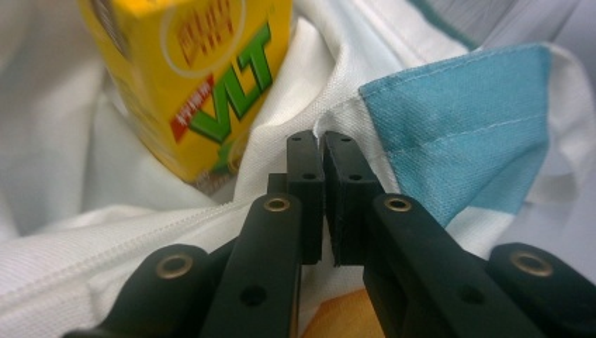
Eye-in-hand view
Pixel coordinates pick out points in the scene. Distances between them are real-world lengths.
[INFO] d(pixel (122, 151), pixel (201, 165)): 0.04m
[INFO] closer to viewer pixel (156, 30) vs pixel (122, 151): Pixel (156, 30)
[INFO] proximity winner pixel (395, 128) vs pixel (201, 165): Pixel (395, 128)
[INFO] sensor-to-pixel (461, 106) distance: 0.13m
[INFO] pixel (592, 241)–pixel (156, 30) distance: 0.25m
